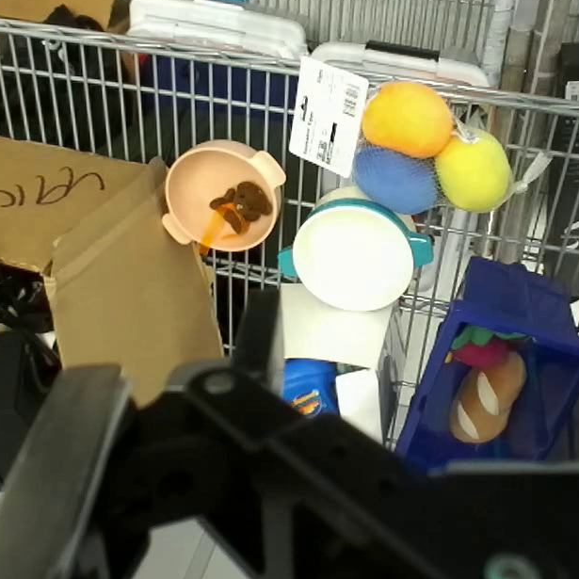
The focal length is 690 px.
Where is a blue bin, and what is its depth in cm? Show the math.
Position in the image: (512, 301)
Opposite edges: (432, 351), (571, 411)
Size in the image = √((571 - 432)² + (411 - 351)²) = 151 px
Physical size ≈ 13.4 cm
Distance from the camera = focal length × physical size / size in the image = 690 × 13.4 / 151 = 61.2 cm
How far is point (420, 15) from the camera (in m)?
1.27
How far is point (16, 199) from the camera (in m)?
0.68
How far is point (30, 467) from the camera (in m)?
0.09
